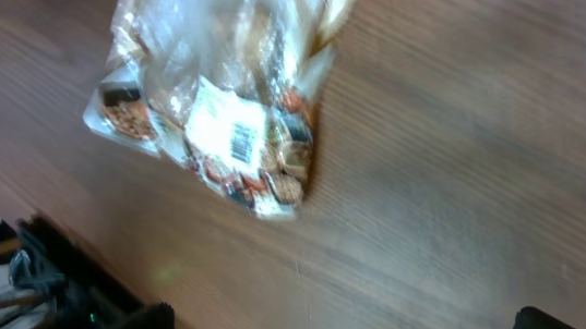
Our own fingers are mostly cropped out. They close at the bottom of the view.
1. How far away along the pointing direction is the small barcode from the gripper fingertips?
11.0 cm
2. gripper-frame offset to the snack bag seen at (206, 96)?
left: 7.6 cm, then up: 4.0 cm, then forward: 12.3 cm
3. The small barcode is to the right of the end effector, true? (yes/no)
no
